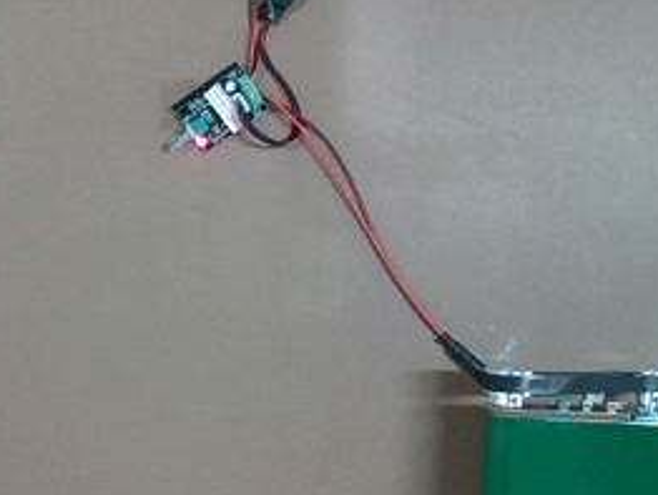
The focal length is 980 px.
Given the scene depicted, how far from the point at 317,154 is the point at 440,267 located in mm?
106

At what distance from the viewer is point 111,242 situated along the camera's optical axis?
597mm

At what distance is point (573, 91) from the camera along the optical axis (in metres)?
0.652

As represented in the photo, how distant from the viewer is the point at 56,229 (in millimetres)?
591

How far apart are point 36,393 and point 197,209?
153 millimetres

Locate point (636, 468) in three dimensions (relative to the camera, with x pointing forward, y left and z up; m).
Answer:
(0.585, -0.175, -0.128)

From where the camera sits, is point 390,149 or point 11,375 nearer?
point 11,375

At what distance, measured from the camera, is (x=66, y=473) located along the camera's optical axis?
59.1 cm

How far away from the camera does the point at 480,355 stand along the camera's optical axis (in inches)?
25.22

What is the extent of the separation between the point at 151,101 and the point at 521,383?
27.7cm

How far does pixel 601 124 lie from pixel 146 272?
30.3 centimetres

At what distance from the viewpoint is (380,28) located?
0.629 metres

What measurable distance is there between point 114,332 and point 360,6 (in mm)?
255

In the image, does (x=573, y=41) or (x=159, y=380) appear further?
(x=573, y=41)

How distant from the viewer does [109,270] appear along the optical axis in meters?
0.597

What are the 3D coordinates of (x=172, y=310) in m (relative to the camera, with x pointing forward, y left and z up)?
(0.604, 0.099, -0.040)

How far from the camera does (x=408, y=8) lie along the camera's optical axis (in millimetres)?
633

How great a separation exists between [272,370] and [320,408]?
0.039 metres

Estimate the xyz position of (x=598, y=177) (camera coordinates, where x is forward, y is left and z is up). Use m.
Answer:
(0.655, -0.168, 0.043)

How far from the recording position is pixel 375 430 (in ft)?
2.059
